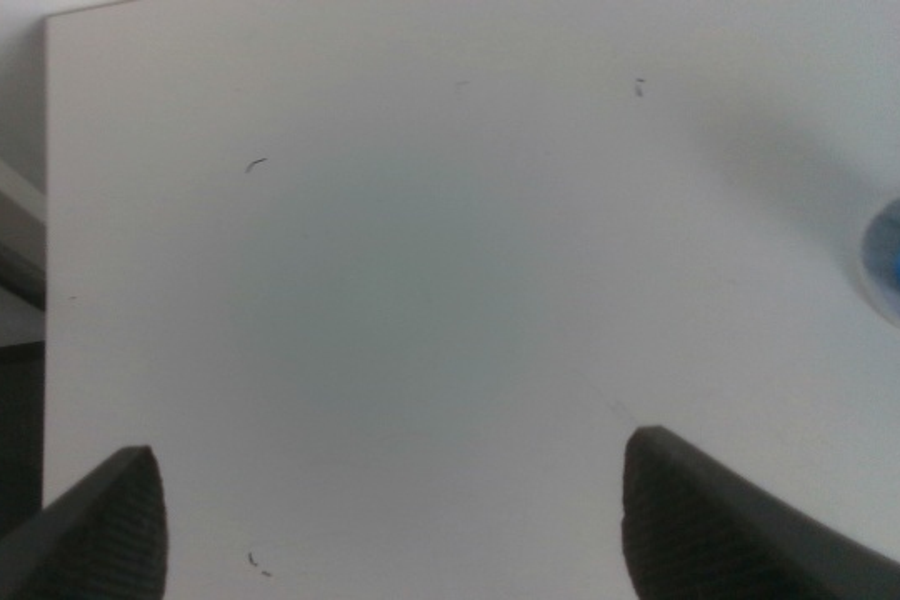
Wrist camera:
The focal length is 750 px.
**Question:** Measured only along the gripper's pointing direction, how far away from the fingertips is the cup at (x=894, y=264)?
**Answer:** 0.295 meters.

**Question:** Tell me the sideways distance I'd have to cover to line up with the cup at (x=894, y=264).
**Answer:** Right by 0.281 meters.

